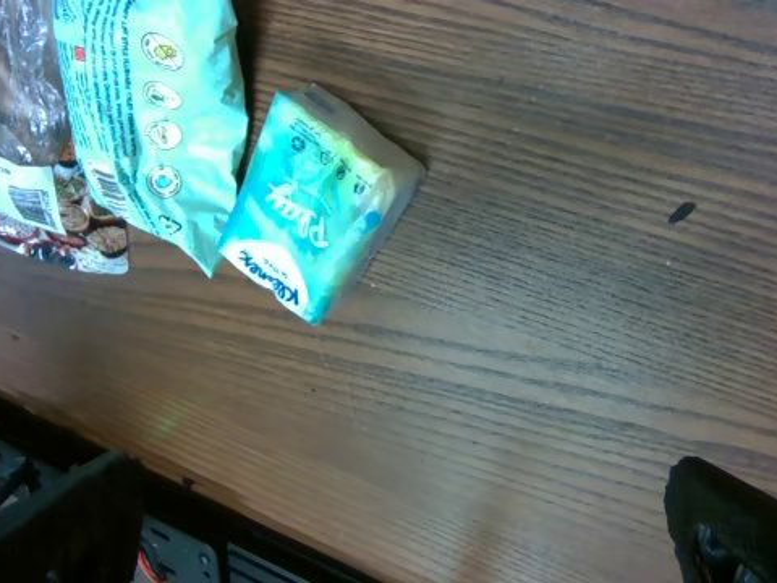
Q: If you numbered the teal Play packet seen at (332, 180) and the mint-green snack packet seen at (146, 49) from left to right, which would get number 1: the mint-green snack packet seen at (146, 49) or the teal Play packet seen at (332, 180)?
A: The mint-green snack packet
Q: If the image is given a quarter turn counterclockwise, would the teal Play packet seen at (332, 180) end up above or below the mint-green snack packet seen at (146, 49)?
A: Above
